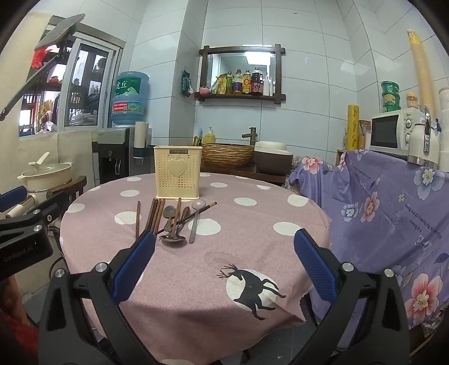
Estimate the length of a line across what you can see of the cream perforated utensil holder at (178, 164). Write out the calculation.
Physical size ~ 13.1 cm
Edge pixels: (155, 172), (199, 172)
Size in pixels = 199 - 155 = 44 px
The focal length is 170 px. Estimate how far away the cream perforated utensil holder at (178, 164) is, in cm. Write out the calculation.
Distance = focal length * physical size / size in pixels = 170 * 13.1 / 44 = 50.6 cm
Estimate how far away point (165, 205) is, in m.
0.46
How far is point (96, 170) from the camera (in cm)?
104.1
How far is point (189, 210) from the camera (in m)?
0.42
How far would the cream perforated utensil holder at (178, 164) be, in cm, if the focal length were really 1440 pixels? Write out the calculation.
Distance = focal length * physical size / size in pixels = 1440 * 13.1 / 44 = 428.7 cm
